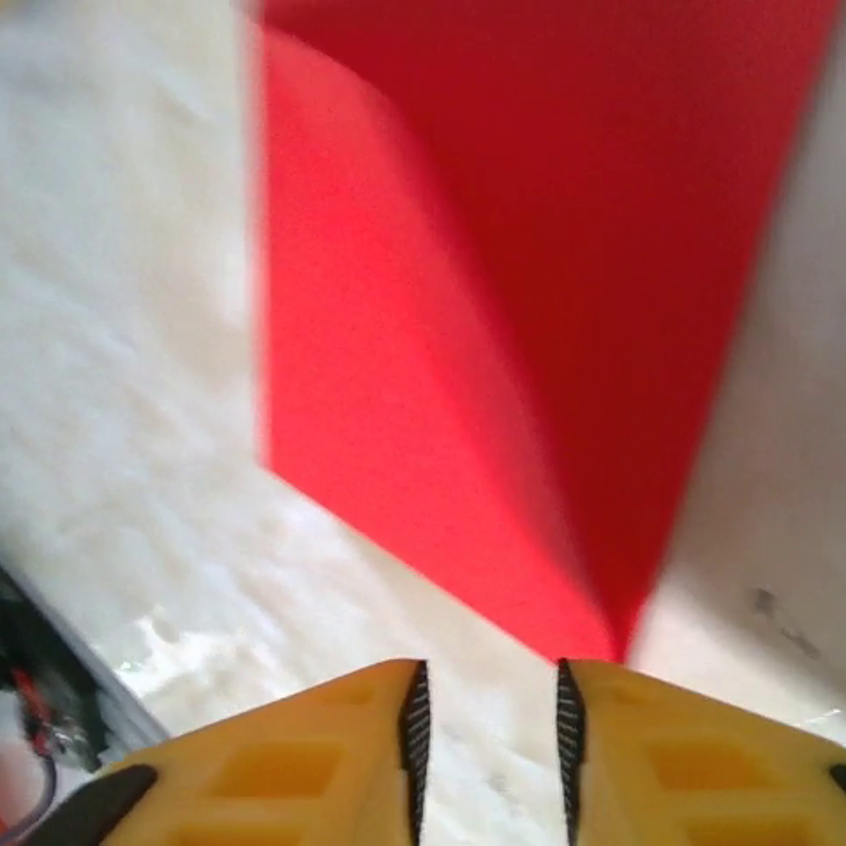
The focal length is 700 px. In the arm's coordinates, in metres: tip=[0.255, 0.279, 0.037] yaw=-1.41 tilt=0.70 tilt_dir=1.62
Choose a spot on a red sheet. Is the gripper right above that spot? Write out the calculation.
Red sheet: pixel (519, 192)
Going straight down, the gripper lands at: (601, 598)
Offset right in the picture ≈ -0.017 m
Offset up in the picture ≈ 0.063 m
Picture right, in the arm's axes = (cos(yaw), sin(yaw)) = (cos(-1.41), sin(-1.41)) = (0.160, -0.987)
Picture up, in the arm's axes = (-sin(yaw), cos(yaw)) = (0.987, 0.160)
Move = offset right × picture right + offset up × picture up = -0.017 × (0.160, -0.987) + 0.063 × (0.987, 0.160) = (0.059, 0.027) m
Target = tip + move = (0.255, 0.279) + (0.059, 0.027) = (0.314, 0.306) m
Distance to move = √(0.059² + 0.027²) = 0.065 m
Lined up (within 0.02 m)? 0.065 ≥ 0.02, so no
